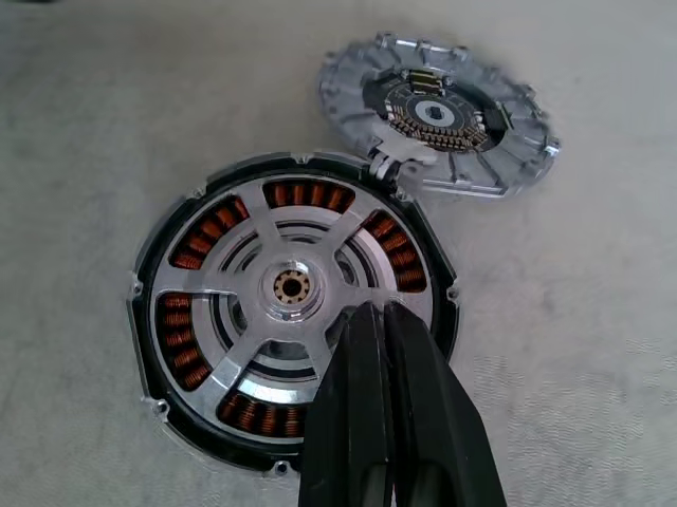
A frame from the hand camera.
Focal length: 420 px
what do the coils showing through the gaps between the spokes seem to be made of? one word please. copper
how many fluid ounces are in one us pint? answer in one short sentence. there are 16 fluid ounces in one us pint.
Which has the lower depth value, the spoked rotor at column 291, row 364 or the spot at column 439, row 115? The spoked rotor.
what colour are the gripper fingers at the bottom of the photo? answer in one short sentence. the gripper fingers are black.
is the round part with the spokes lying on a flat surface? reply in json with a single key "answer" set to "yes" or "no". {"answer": "yes"}
